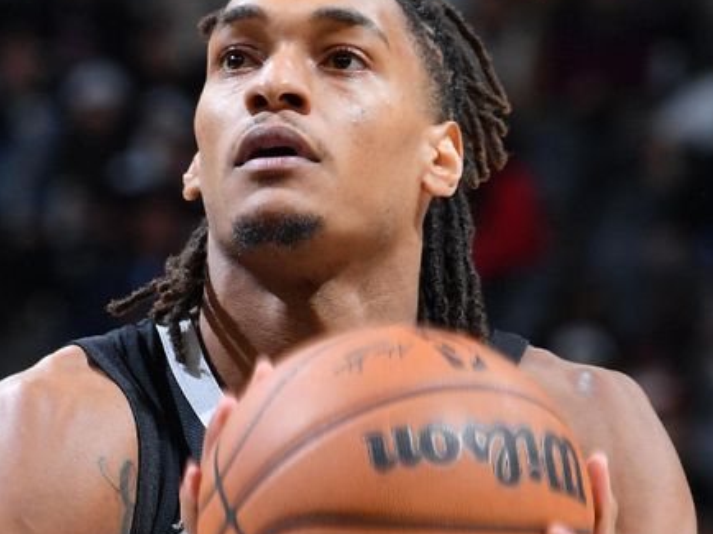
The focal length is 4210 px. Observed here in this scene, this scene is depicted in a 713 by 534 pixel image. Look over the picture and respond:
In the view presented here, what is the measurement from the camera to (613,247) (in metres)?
16.2

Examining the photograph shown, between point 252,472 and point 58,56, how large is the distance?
13272 mm

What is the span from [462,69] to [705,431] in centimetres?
726

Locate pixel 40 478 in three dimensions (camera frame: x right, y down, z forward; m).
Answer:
(-0.47, 0.31, 6.20)

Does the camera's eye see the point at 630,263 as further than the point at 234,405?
Yes

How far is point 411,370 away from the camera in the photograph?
5.32 meters

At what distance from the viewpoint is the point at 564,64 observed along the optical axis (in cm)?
1733

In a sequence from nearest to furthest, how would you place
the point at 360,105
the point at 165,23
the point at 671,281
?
the point at 360,105 → the point at 671,281 → the point at 165,23

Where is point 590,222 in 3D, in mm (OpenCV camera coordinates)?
(914, -173, 16448)

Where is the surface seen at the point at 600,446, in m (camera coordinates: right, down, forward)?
(0.40, 0.30, 6.97)

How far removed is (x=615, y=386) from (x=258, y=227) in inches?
36.8

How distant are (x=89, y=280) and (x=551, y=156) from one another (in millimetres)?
2093

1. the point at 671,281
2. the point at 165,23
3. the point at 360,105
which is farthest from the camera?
the point at 165,23

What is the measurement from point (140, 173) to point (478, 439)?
11.5m

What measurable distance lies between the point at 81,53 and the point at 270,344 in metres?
11.6

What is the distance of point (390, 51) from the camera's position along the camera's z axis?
702cm

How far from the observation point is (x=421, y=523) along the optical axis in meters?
5.04

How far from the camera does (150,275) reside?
1530 centimetres

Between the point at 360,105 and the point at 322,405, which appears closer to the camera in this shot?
the point at 322,405

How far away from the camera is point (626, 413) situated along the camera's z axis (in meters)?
7.06

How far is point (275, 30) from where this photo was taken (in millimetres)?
6838

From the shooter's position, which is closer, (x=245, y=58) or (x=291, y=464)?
(x=291, y=464)

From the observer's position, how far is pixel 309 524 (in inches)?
200
